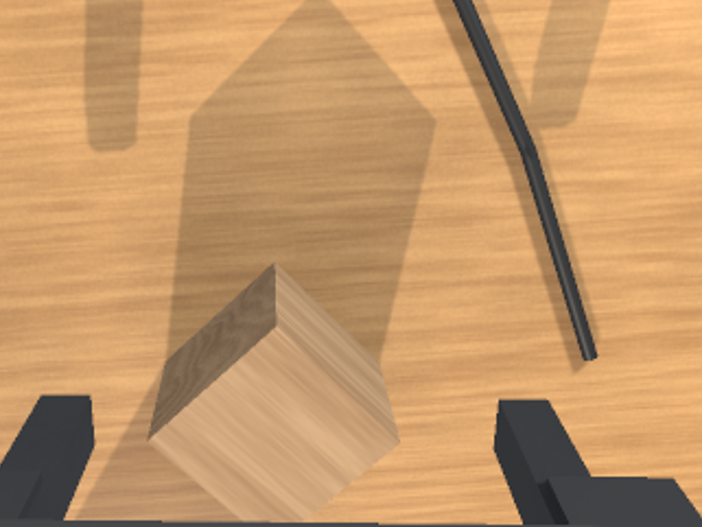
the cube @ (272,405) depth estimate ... 6 in.
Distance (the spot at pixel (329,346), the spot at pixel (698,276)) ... 3 in.
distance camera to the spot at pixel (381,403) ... 7 in.
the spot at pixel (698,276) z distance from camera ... 8 in.
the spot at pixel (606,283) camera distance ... 8 in.
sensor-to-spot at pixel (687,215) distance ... 8 in.
